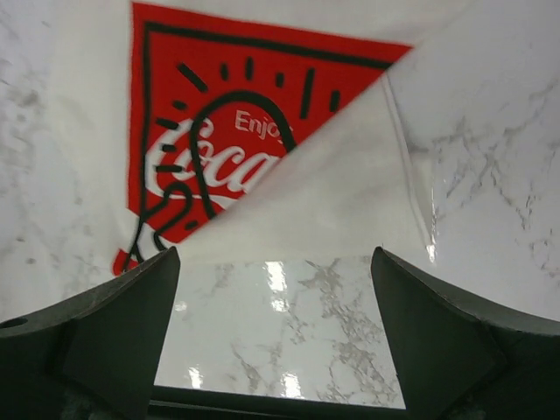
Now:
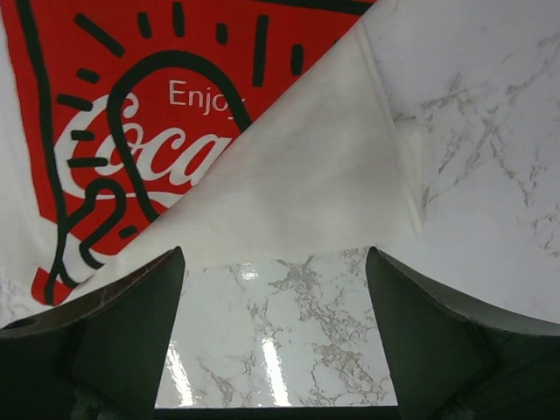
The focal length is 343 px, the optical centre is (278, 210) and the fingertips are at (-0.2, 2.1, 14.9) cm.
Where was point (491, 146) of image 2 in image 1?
[491, 177]
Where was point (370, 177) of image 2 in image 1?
[387, 195]
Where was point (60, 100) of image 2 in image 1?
[157, 121]
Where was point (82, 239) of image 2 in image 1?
[155, 228]
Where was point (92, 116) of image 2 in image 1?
[177, 134]
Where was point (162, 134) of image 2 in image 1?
[227, 151]
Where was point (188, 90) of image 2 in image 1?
[250, 119]
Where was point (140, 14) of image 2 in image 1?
[222, 64]
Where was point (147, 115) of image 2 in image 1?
[217, 136]
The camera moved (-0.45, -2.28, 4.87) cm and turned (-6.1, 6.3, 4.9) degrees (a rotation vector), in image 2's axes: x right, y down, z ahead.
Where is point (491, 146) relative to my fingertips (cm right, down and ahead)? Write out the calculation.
Same point in image 1: (491, 177)
Lens distortion: small
With the camera's turn undone = (491, 177) rotated by (6.1, -6.3, -4.9) degrees = (440, 127)
Disparity in x = 440 − 491 = -51 px
Pixels from centre = 440 − 278 = 162 px
Depth = (focal length × move right − pixels from centre × move ahead) / disparity = (343 × (-0.45) − 162 × 4.87) / (-51) = (-154.35 − 788.94) / (-51) = -943.29 / (-51) = 18.5 cm
Right of the camera = (x − centre x) × depth / focal length = (491 − 278) × 18.5 / 343 = 11.5 cm
Down from the camera = (y − centre y) × depth / focal length = (146 − 210) × 18.5 / 343 = -3.5 cm
Offset = (right, down, depth) − fingertips = (11.5, -3.5, 18.5) − (-0.2, 2.1, 14.9) = (11.7, -5.6, 3.6) cm
Between the fingers? no
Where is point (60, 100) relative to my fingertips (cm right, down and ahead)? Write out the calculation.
Same point in image 1: (157, 121)
Lens distortion: small
With the camera's turn undone = (157, 121) rotated by (6.1, -6.3, -4.9) degrees = (98, 89)
Disparity in x = 98 − 60 = 38 px
Pixels from centre = 98 − 278 = -180 px
Depth = (focal length × move right − pixels from centre × move ahead) / disparity = (343 × (-0.45) − (-180) × 4.87) / 38 = (-154.35 − (-876.6)) / 38 = 722.25 / 38 = 19.0 cm
Right of the camera ≈ -12.2 cm
Down from the camera ≈ -6.2 cm
Offset = (right, down, depth) − fingertips = (-12.2, -6.2, 19.0) − (-0.2, 2.1, 14.9) = (-12.0, -8.3, 4.1) cm
Between the fingers? no
